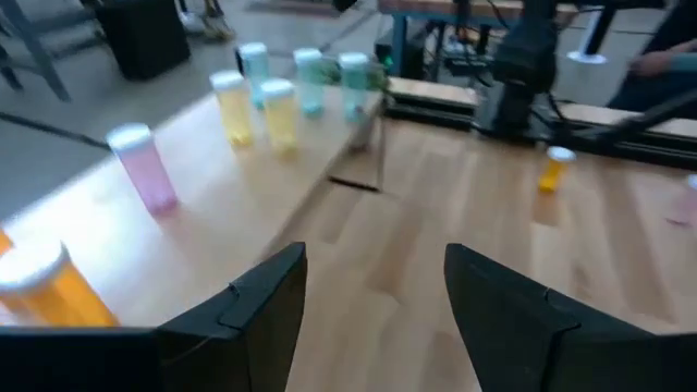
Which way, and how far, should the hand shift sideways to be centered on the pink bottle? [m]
0.15m to the left.
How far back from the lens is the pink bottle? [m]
0.24m.
